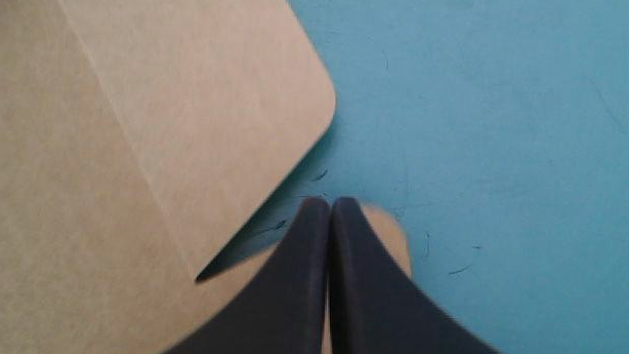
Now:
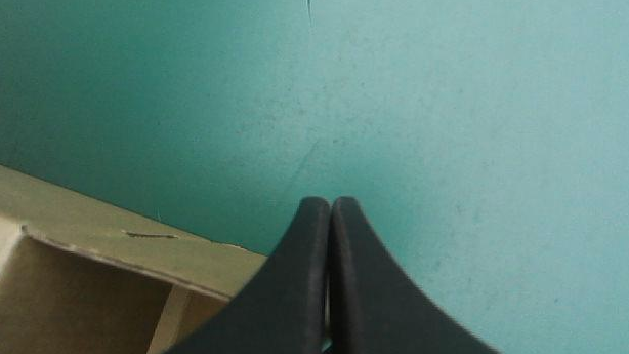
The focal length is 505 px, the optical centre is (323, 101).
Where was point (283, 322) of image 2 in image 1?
on the gripper
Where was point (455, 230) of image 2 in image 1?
out of view
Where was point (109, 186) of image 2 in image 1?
out of view
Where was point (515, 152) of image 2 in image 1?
out of view
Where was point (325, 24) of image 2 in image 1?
out of view
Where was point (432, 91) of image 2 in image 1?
out of view
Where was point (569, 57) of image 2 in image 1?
out of view
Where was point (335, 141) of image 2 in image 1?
out of view
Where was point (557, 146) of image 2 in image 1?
out of view
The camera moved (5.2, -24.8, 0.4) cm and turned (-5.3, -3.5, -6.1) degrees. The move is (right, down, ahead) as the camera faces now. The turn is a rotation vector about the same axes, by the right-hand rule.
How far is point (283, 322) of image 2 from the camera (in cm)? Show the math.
Same point in image 1: it moves with the camera, so can't triangulate
Depth by eye: about 7.0 cm
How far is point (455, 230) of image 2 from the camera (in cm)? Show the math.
Same point in image 1: out of view, so can't triangulate
Depth by eye: about 28.6 cm
